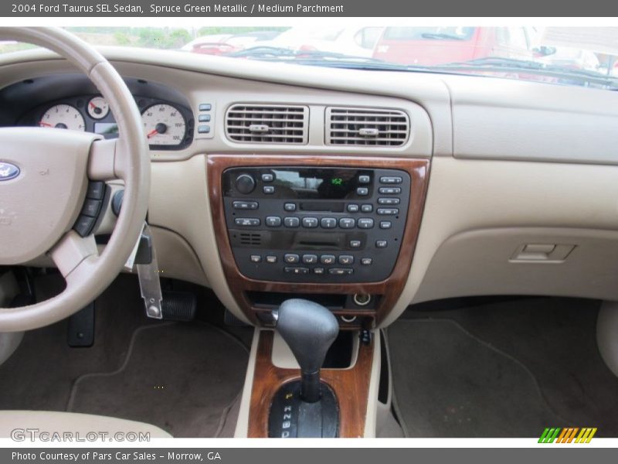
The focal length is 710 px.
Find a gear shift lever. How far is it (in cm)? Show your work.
Position in the image: (308, 392)
Edges: (305, 437), (307, 301)
Span in pixels = sqrt((307 - 305)^2 + (437 - 301)^2) = 136 px
Physical span ≈ 20.0 cm
Depth = focal length * physical span / span in pixels = 710 * 20.0 / 136 = 104.4 cm
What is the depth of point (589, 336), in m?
1.431
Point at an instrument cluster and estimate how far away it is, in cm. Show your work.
Position in the image: (102, 121)
Edges: (29, 111), (193, 127)
Span in pixels = sqrt((193 - 29)^2 + (127 - 111)^2) = 165 px
Physical span ≈ 25.5 cm
Depth = focal length * physical span / span in pixels = 710 * 25.5 / 165 = 109.7 cm
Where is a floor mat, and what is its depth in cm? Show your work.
Position in the image: (169, 380)
Edges: (70, 399), (245, 366)
Span in pixels = sqrt((245 - 70)^2 + (399 - 366)^2) = 178 px
Physical span ≈ 34.4 cm
Depth = focal length * physical span / span in pixels = 710 * 34.4 / 178 = 137.2 cm
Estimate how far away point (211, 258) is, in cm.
107.3
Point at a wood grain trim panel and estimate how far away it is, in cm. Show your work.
Position in the image: (320, 161)
Edges: (213, 226), (419, 229)
Span in pixels = sqrt((419 - 213)^2 + (229 - 226)^2) = 206 px
Physical span ≈ 29.9 cm
Depth = focal length * physical span / span in pixels = 710 * 29.9 / 206 = 103.1 cm
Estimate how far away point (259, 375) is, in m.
1.127
